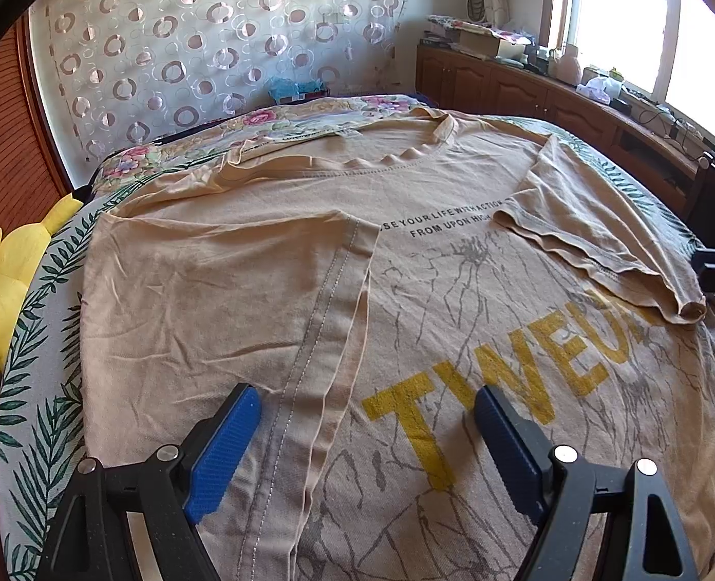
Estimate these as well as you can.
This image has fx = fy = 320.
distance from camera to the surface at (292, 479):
9.5 centimeters.
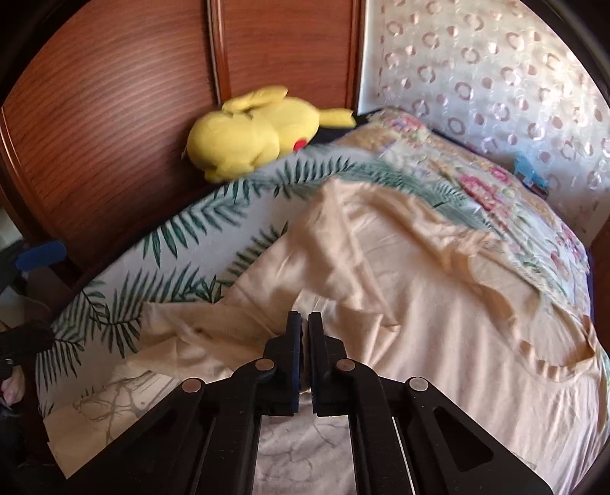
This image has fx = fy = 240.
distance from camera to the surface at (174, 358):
12.5 centimeters.
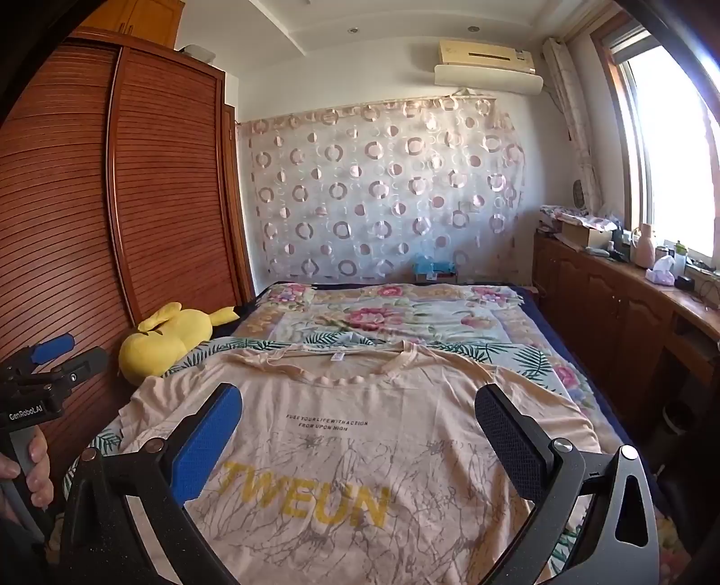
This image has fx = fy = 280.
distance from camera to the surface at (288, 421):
32.0 centimeters.
